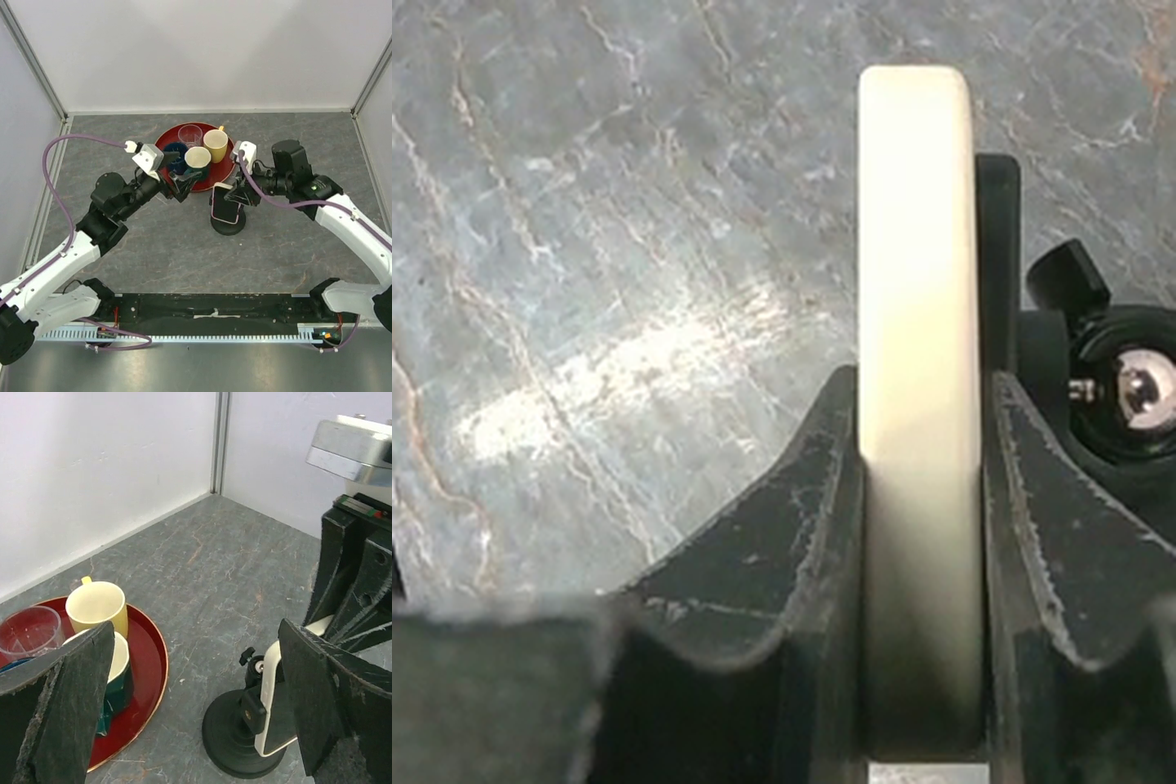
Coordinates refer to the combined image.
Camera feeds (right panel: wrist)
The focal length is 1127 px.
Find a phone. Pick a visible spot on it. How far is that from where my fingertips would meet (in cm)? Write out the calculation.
Where the fingertips would meet: at (932, 407), depth ≈ 14.9 cm
Phone: at (919, 277), depth ≈ 11.2 cm
Forward = object depth - fingertip depth = 11.2 - 14.9 = -3.7 cm
Right of the fingertips ≈ -0.1 cm
Down from the fingertips ≈ -1.8 cm
Total distance = √(forward² + right² + down²) = √((-3.7)² + (-0.1)² + (-1.8)²) = 4.1 cm
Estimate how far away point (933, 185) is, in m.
0.12
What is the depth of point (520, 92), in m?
0.41
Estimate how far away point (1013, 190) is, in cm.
18.1
